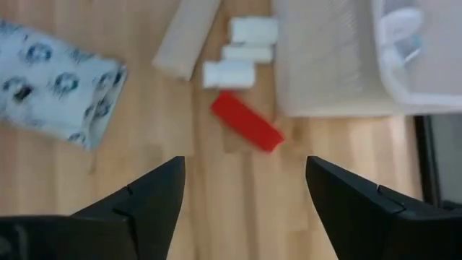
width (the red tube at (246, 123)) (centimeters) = 3.7
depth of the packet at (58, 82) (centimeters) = 26.4
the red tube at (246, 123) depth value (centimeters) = 33.1
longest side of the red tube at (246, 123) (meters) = 0.107
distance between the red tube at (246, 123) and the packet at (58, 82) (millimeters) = 231
